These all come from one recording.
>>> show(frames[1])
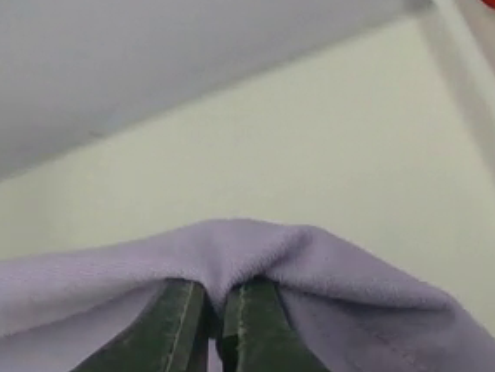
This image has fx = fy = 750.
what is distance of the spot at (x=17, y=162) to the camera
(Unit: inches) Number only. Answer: 31.4
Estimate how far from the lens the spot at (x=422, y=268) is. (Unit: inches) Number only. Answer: 21.7
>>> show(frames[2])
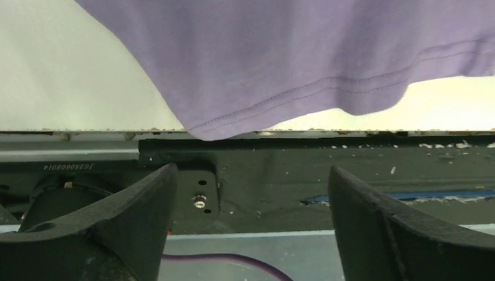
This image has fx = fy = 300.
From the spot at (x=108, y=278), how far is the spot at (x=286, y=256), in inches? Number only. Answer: 10.9
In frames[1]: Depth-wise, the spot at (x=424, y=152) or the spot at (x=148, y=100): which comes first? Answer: spot at (x=424, y=152)
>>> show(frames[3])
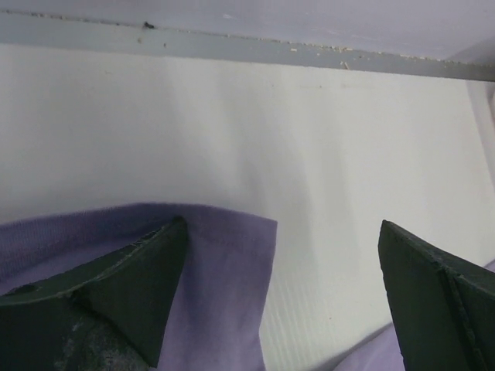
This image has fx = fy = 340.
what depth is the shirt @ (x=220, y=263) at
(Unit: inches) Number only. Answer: 6.4
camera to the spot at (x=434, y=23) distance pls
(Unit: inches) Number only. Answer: 9.6
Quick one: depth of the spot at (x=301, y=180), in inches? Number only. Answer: 7.8
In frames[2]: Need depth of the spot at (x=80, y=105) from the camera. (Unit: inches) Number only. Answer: 6.9
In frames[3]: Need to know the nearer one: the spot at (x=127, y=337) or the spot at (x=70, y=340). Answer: spot at (x=70, y=340)
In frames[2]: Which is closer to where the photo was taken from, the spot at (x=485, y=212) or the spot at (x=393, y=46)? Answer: spot at (x=393, y=46)
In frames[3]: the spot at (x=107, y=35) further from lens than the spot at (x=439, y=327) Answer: yes
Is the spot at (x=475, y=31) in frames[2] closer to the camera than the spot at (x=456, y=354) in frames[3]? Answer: no
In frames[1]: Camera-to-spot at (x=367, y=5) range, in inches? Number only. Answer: 27.2
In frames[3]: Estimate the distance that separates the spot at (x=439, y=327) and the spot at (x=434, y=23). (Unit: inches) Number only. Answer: 9.7
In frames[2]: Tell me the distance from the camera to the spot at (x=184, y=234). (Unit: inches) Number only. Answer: 11.1
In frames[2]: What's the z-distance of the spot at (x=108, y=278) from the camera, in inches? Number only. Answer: 3.1
